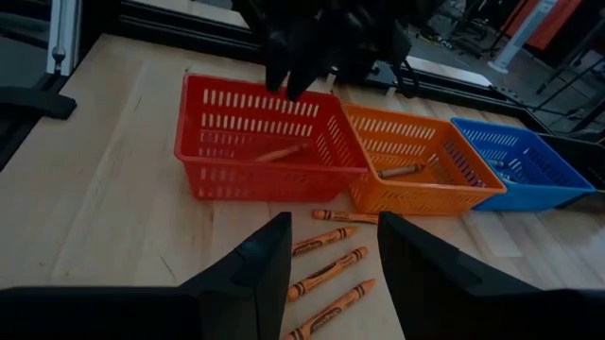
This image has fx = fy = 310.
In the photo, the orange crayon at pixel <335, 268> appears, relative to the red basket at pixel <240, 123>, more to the right.
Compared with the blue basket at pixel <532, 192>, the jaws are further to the left in the image.
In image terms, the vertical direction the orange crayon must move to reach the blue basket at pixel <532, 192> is up.
